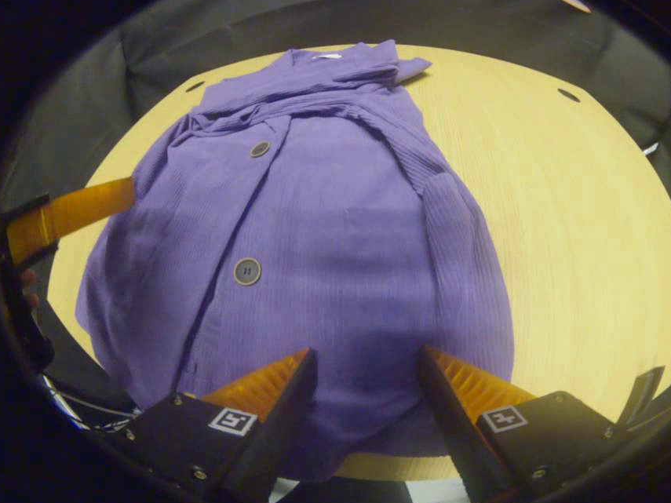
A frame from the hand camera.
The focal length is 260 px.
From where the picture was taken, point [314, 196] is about 18cm away.
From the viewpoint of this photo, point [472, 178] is 18cm away.
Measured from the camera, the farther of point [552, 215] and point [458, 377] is point [552, 215].
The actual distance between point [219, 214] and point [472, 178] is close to 19cm.
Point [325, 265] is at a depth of 15cm.
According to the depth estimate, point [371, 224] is 16cm from the camera.
